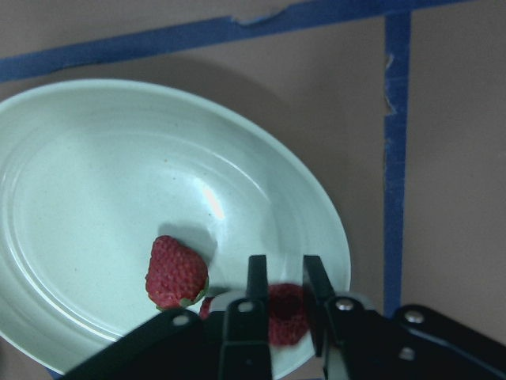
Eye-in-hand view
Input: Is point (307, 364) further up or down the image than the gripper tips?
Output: down
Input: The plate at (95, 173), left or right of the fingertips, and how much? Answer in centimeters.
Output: left by 9.1 centimeters
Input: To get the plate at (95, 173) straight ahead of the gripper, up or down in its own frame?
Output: up
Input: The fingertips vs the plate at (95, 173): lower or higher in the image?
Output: lower
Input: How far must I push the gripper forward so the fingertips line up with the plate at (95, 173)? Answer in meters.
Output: approx. 0.025 meters
